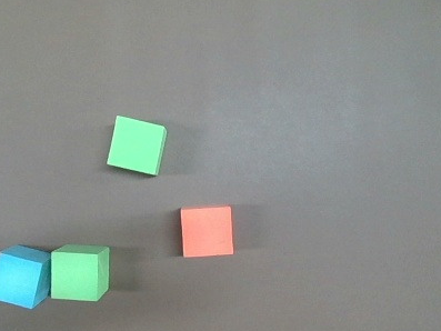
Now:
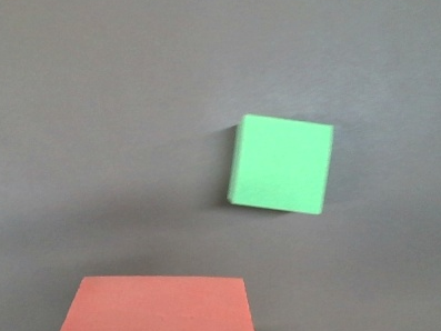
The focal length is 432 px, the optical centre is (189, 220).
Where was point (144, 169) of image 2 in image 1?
[65, 143]
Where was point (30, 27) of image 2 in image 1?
[4, 50]
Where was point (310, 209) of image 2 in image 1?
[149, 171]
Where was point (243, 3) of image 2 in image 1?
[132, 52]
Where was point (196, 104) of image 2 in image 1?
[99, 108]
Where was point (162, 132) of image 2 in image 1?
[78, 122]
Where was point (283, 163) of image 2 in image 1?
[136, 145]
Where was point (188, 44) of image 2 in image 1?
[97, 72]
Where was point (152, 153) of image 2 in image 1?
[71, 134]
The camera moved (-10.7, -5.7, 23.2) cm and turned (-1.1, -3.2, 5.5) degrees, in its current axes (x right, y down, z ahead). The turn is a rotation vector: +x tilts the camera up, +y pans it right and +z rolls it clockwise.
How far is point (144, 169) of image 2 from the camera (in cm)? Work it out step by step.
Same point in image 1: (65, 143)
Lens distortion: small
Without the rotation = (65, 143) rotated by (1.1, 3.2, -5.5) degrees = (83, 147)
Parallax in x = 83 - 144 = -61 px
Pixels from centre = 83 - 189 = -106 px
Depth = (focal length * move right - pixels from centre * move ahead) / parallax = (432 * (-10.7) - (-106) * 23.2) / (-61) = (-4622.4 - (-2459.2)) / (-61) = -2163.2 / (-61) = 35.5 cm
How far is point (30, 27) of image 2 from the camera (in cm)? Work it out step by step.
Same point in image 1: (4, 50)
Lens distortion: small
Without the rotation = (4, 50) rotated by (1.1, 3.2, -5.5) degrees = (15, 62)
Parallax in y = 62 - 27 = 35 px
Pixels from centre = 62 - 220 = -158 px
Depth = (focal length * move down - pixels from centre * move ahead) / parallax = (432 * (-5.7) - (-158) * 23.2) / 35 = (-2462.4 - (-3665.6)) / 35 = 1203.2 / 35 = 34.4 cm
